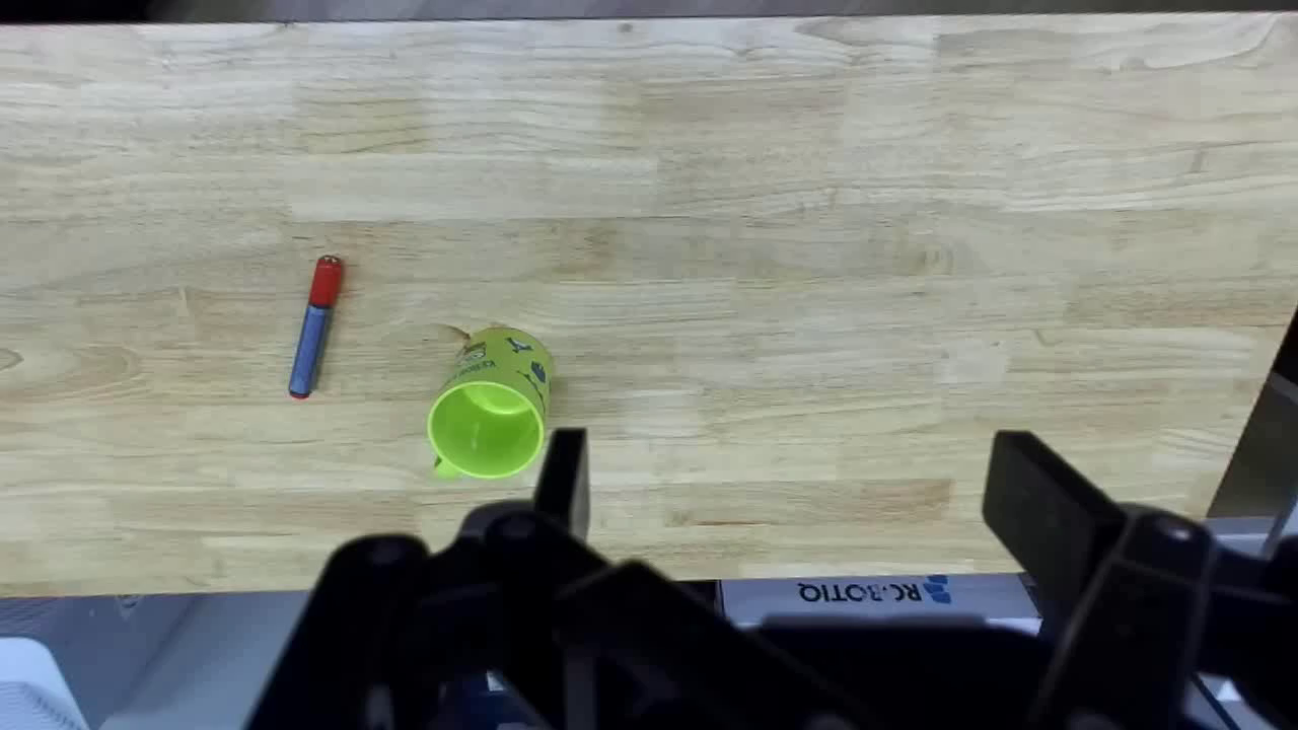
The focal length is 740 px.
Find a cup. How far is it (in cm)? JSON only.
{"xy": [489, 412], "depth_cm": 62.8}
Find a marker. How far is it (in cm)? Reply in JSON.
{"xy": [327, 282], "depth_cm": 57.7}
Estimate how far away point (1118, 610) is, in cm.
9.0
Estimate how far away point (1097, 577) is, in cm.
9.7
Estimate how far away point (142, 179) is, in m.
0.55
